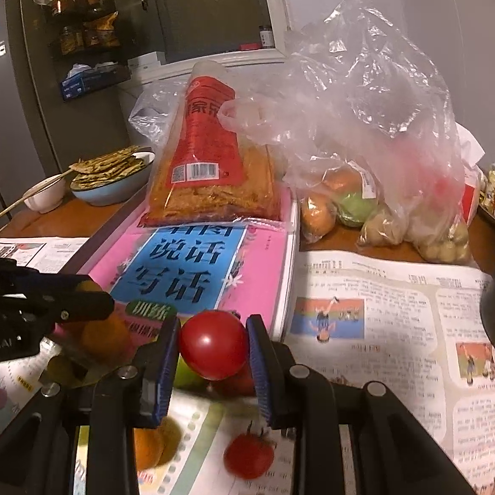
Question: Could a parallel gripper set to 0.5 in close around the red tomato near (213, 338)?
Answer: No.

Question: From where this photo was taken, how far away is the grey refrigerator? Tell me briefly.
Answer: That's 25.2 in.

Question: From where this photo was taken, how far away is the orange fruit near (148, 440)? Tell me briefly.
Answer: Somewhere near 4.7 in.

